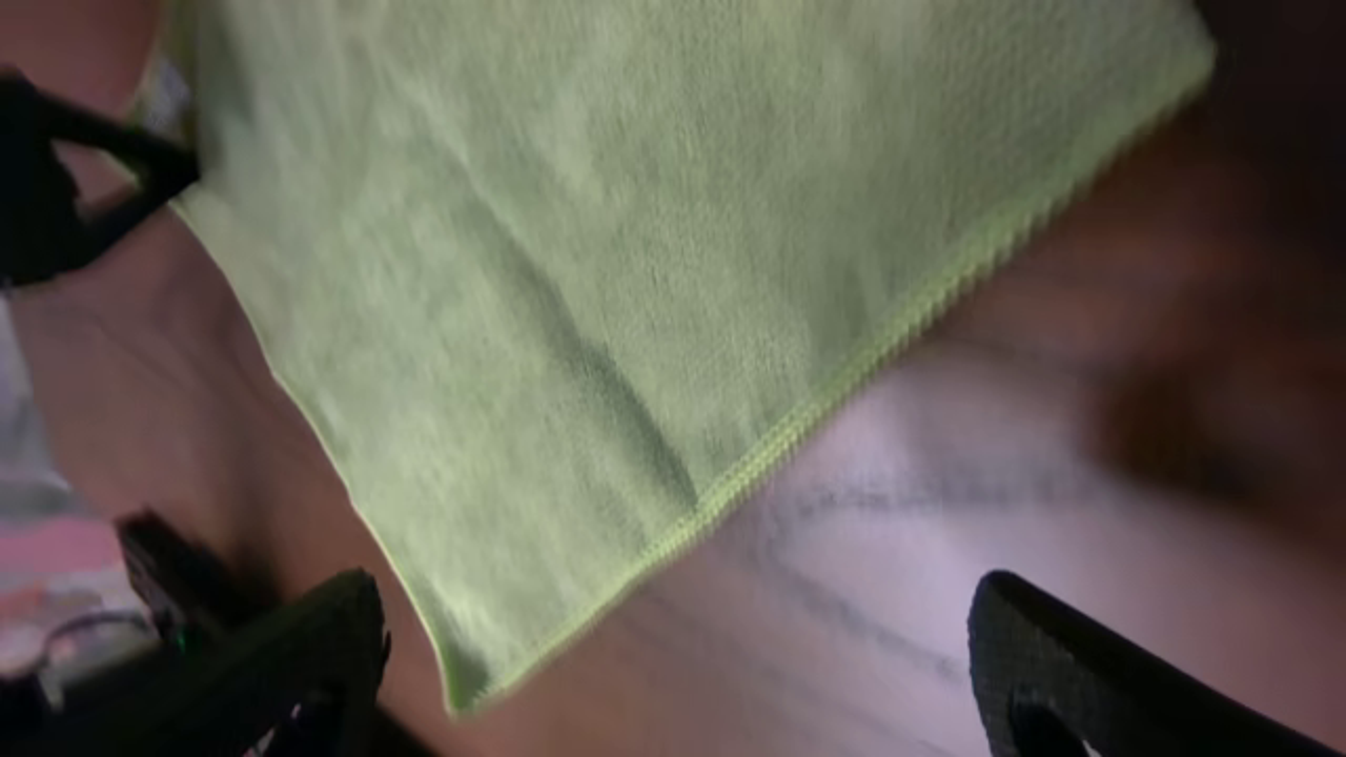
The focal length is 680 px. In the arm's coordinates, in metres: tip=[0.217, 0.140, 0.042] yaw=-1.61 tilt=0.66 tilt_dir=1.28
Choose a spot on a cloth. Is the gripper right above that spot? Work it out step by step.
Cloth: at (585, 221)
Spot straight below the gripper: (834, 490)
Error right in the picture ≈ -0.066 m
Error up in the picture ≈ 0.050 m
Picture right, in the arm's axes = (cos(yaw), sin(yaw)) = (cos(-1.61), sin(-1.61)) = (-0.039, -0.999)
Picture up, in the arm's axes = (-sin(yaw), cos(yaw)) = (0.999, -0.039)
Move = error right × picture right + error up × picture up = -0.066 × (-0.039, -0.999) + 0.050 × (0.999, -0.039) = (0.053, 0.064) m
Goal = tip + move = (0.217, 0.140) + (0.053, 0.064) = (0.270, 0.204) m
Distance to move = √(0.053² + 0.064²) = 0.083 m
Lined up (within 0.02 m)? 0.083 ≥ 0.02, so no
